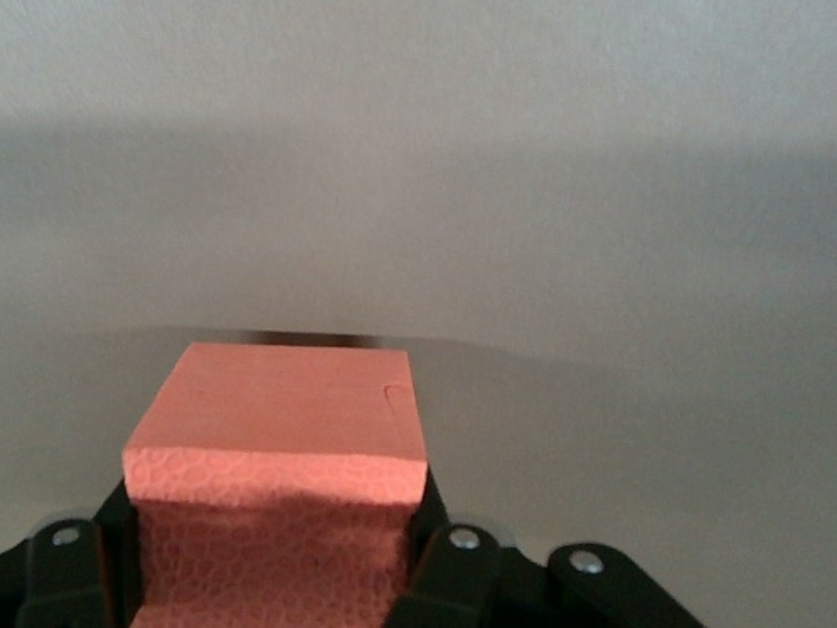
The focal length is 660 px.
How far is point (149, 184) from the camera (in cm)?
19.0
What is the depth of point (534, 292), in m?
0.190
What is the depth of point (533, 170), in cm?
18.0
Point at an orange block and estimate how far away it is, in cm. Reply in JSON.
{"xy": [277, 467], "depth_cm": 12.5}
